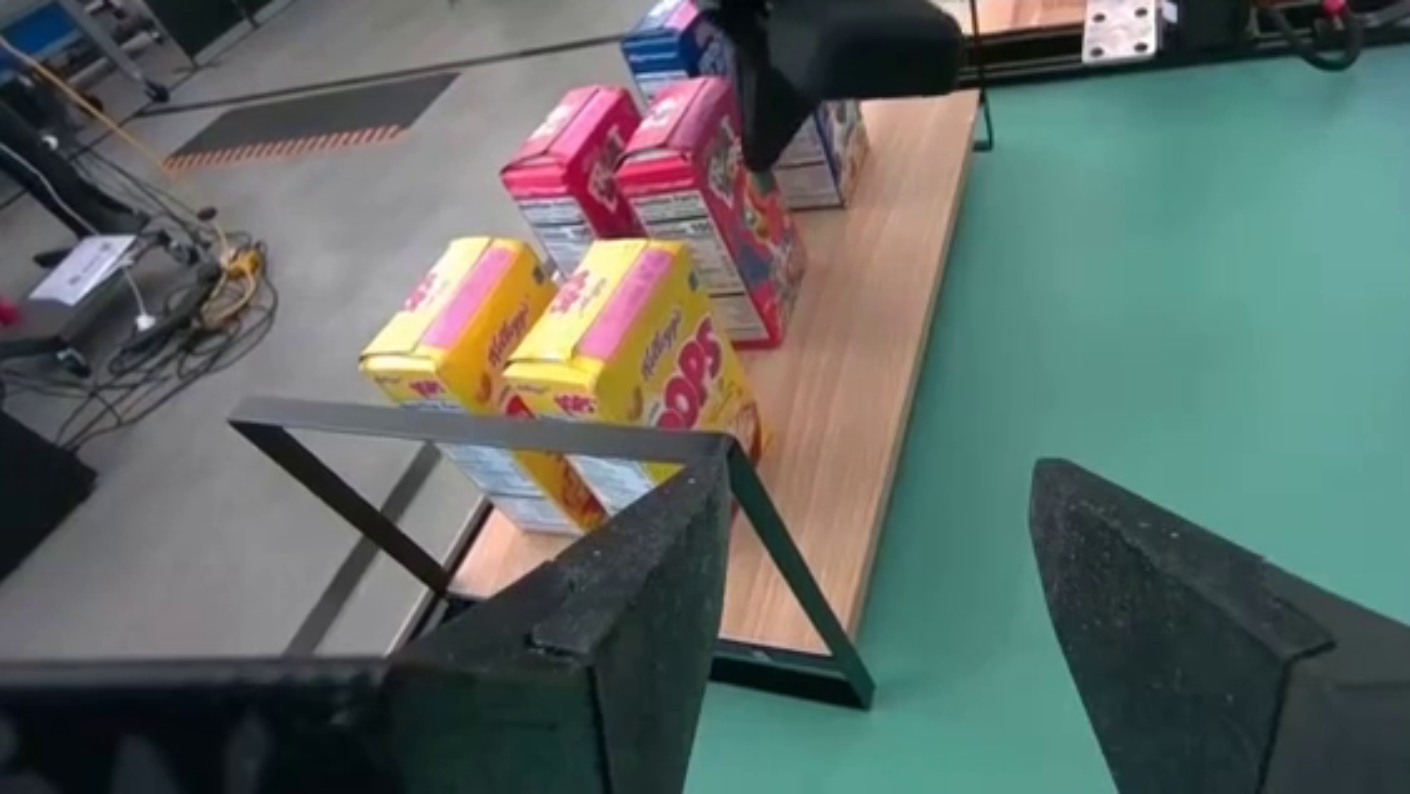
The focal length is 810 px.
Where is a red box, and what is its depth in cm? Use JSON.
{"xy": [692, 194], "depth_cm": 35.9}
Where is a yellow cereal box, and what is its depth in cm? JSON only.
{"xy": [437, 354], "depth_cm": 29.7}
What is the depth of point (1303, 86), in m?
0.52
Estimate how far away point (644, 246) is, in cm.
30.5
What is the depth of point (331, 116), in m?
3.40
